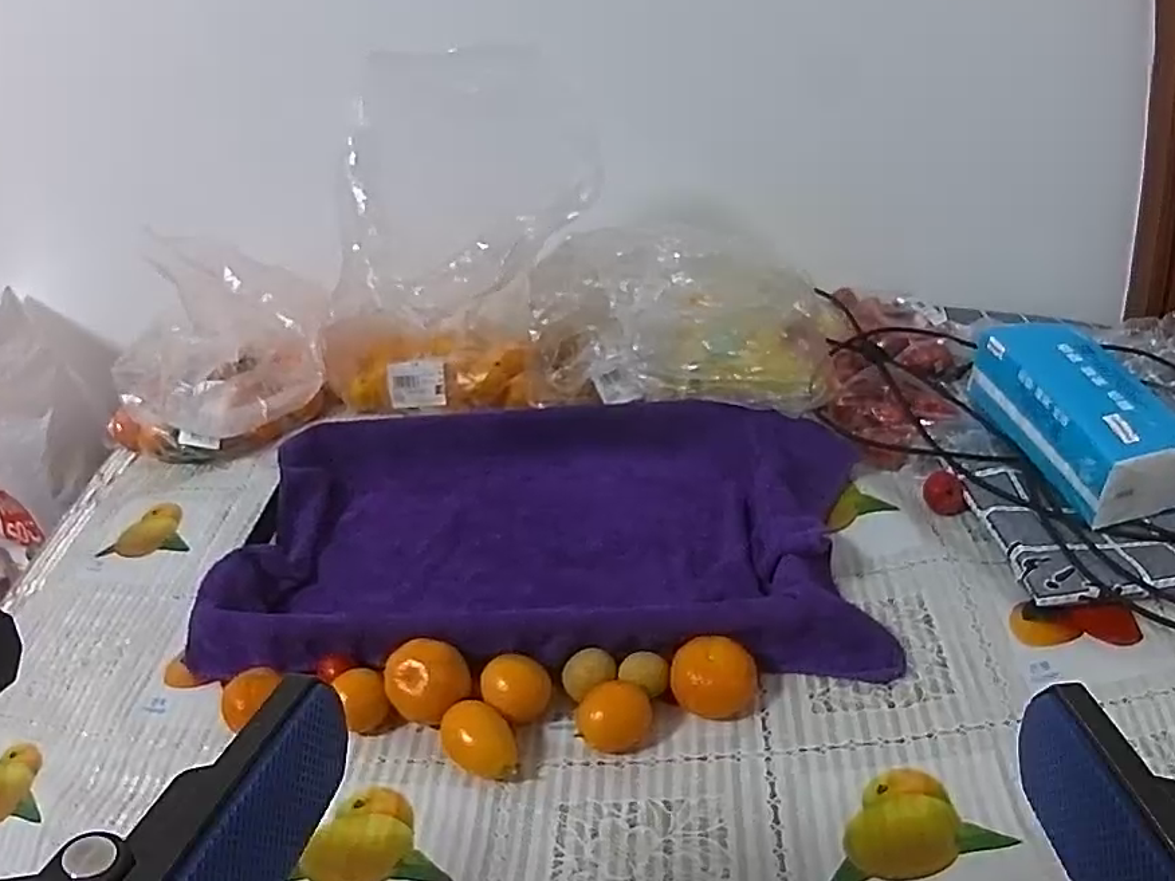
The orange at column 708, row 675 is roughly 4.1 cm across.
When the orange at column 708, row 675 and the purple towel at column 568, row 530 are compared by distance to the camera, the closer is the orange.
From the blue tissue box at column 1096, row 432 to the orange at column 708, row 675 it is 27.1 cm.
